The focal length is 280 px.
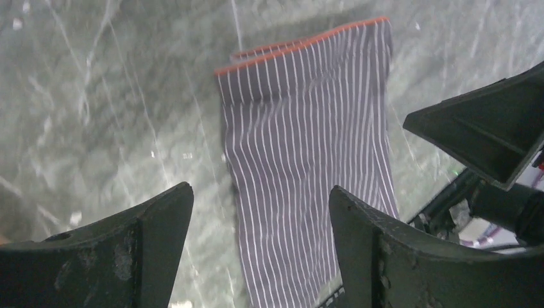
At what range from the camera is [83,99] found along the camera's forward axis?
0.564 feet

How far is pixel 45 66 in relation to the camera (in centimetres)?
16.0

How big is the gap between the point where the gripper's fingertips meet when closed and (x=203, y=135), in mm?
83

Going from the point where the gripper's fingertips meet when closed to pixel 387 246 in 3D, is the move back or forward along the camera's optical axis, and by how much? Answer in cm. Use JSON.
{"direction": "back", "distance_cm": 7.5}

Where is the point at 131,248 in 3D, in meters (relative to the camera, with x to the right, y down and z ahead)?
(-0.043, 0.028, 0.084)

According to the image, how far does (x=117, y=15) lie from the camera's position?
0.167 m

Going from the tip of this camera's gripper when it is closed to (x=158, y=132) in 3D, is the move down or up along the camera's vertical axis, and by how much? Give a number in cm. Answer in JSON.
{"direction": "up", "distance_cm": 3.4}

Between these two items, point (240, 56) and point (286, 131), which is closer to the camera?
point (240, 56)

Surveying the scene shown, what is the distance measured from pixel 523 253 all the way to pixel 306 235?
0.255m

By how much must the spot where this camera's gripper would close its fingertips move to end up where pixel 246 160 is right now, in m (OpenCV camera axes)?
(-0.015, -0.014, 0.082)

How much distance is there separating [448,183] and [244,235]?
285 mm

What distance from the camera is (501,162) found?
170 mm

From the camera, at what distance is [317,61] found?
232 mm

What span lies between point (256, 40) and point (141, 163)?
0.404ft

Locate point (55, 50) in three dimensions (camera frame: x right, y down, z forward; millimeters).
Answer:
(-126, -61, 160)

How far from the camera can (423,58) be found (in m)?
0.282

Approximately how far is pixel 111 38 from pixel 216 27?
6.7 centimetres

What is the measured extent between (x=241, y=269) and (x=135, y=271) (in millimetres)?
191

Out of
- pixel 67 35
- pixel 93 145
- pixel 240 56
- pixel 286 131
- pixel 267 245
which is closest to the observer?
pixel 67 35

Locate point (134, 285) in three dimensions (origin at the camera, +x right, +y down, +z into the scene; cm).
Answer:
(-4.3, 4.0, 8.6)

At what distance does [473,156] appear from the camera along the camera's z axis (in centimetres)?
18.2

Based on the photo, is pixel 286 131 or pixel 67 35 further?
pixel 286 131

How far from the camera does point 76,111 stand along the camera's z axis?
0.173 meters

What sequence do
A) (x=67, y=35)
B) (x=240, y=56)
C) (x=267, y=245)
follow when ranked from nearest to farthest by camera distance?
1. (x=67, y=35)
2. (x=240, y=56)
3. (x=267, y=245)

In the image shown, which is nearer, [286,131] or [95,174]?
[95,174]

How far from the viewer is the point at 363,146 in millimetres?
283

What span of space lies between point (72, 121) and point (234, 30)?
4.83 inches
